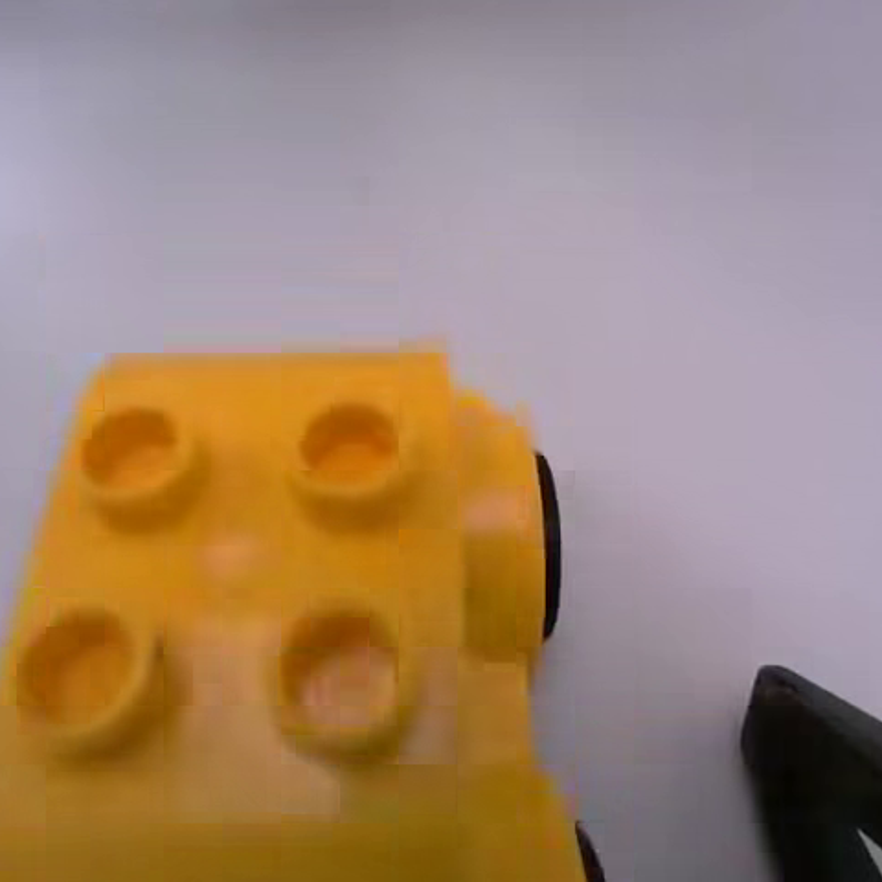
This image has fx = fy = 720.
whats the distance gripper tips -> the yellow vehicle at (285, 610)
0.044 m.

